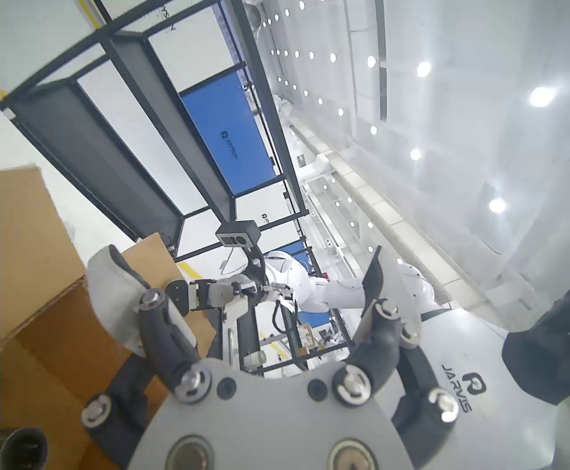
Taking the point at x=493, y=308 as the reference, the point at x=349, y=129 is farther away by 180 centimetres.
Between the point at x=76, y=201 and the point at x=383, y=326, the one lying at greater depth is the point at x=76, y=201.
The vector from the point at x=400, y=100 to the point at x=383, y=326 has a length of 558 centimetres.
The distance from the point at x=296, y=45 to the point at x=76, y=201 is 728 centimetres.
